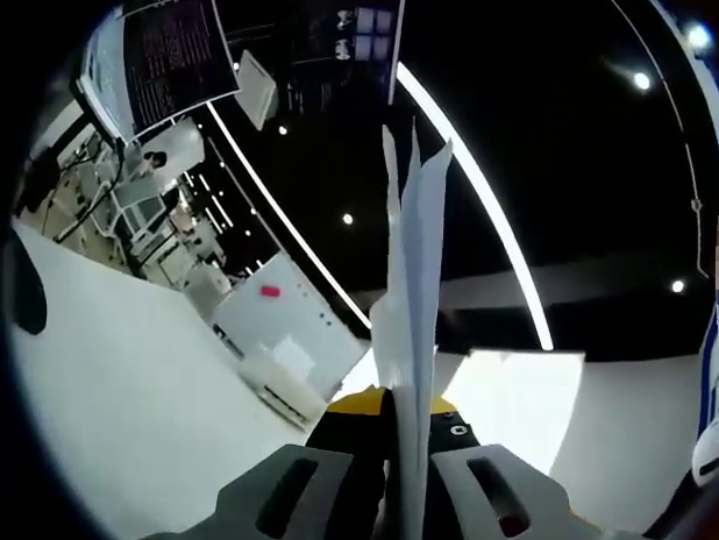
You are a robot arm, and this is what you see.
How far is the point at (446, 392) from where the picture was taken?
9.4 feet

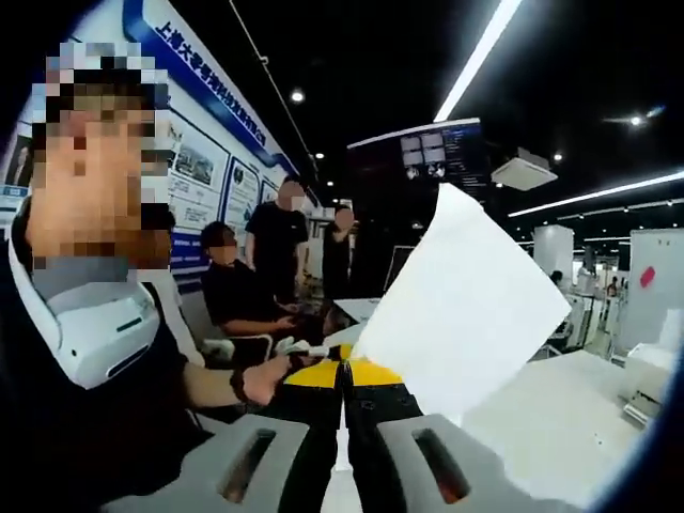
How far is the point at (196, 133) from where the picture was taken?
3.8 feet

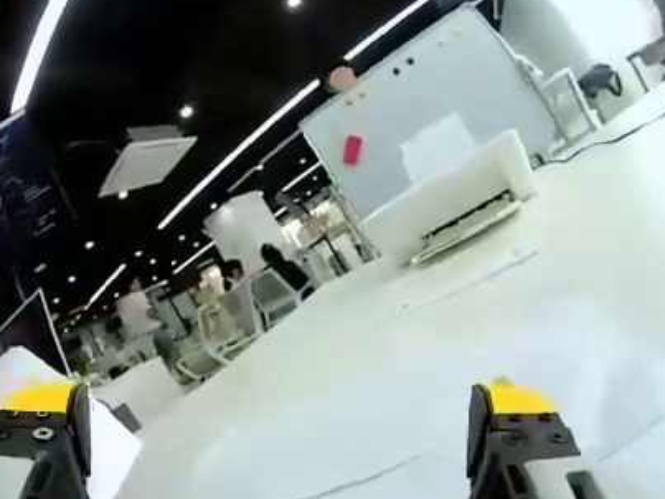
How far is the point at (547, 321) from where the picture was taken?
0.9 feet

